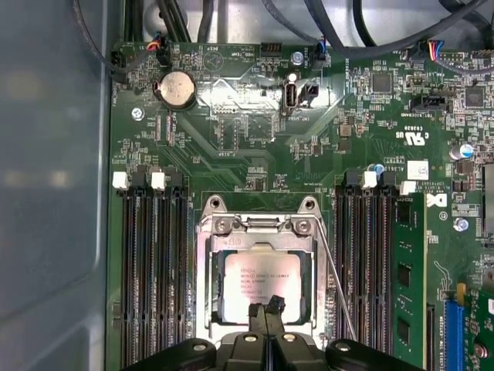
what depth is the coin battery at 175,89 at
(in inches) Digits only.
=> 7.0
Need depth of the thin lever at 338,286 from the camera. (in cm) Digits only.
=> 18.1
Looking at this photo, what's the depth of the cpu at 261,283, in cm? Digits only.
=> 17.4
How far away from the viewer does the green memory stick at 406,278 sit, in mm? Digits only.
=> 164
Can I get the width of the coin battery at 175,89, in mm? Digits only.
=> 22
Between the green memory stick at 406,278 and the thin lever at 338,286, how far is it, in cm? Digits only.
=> 3.7
